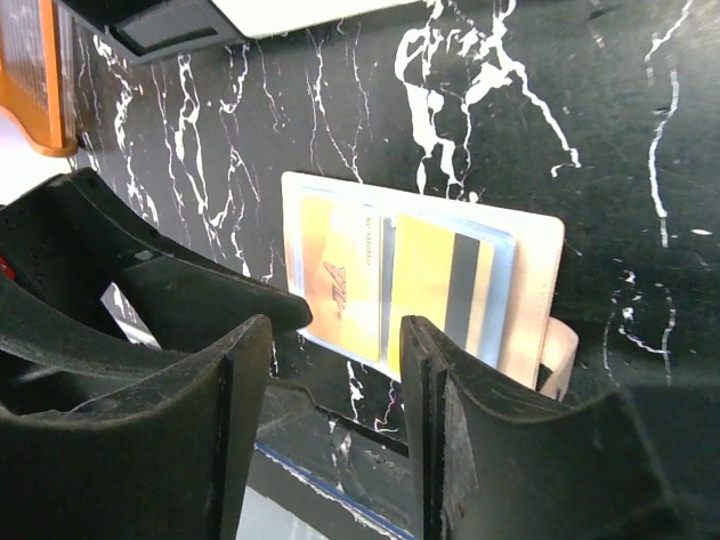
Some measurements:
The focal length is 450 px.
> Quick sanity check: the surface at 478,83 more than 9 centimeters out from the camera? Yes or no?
yes
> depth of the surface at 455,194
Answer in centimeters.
19.4 centimeters
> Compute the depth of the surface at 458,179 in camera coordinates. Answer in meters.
0.192 meters
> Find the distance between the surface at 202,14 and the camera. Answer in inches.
8.1 inches
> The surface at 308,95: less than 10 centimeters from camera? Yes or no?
no
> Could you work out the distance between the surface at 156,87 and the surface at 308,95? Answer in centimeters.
16.8 centimeters
